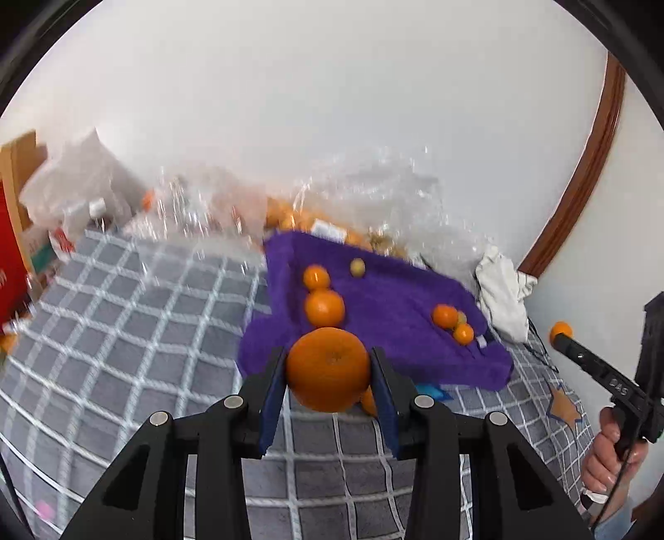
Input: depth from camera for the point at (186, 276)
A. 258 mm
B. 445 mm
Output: A.
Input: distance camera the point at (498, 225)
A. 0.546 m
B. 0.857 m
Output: A.
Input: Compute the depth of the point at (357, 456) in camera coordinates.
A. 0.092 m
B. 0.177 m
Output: B.
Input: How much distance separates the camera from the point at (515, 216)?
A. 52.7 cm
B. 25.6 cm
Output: A.
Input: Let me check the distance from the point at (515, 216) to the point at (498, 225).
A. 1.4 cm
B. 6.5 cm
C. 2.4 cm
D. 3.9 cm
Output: B.
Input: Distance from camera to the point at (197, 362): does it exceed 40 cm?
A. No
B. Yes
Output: A.
